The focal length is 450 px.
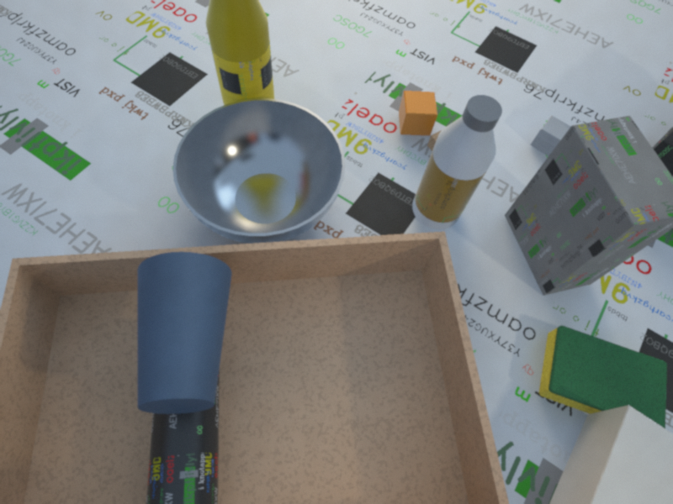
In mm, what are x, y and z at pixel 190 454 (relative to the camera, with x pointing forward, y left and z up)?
(347, 111, -155)

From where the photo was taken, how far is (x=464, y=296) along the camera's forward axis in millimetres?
477

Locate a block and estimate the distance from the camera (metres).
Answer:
(550,135), 0.546 metres

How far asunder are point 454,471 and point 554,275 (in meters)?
0.21

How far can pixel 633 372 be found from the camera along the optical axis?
42.4 centimetres

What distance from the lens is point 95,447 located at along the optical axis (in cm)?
39.1

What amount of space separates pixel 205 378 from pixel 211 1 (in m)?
0.33

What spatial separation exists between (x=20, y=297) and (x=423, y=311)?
1.198 feet

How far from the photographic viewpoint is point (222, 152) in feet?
1.68

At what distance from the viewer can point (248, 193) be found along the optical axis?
514 millimetres

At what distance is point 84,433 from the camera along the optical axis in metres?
0.40

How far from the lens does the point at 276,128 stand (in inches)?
20.34

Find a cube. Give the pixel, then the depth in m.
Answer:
(417, 112), 0.538 m

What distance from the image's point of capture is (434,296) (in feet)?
1.46

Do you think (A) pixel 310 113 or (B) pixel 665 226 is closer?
(B) pixel 665 226

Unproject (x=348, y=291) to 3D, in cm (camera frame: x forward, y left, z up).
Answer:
(46.9, -1.3, -4.1)

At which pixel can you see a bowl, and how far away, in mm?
(259,170), 528 mm

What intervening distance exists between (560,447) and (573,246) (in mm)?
185

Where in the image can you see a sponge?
(601, 375)

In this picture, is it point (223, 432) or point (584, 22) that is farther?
point (584, 22)
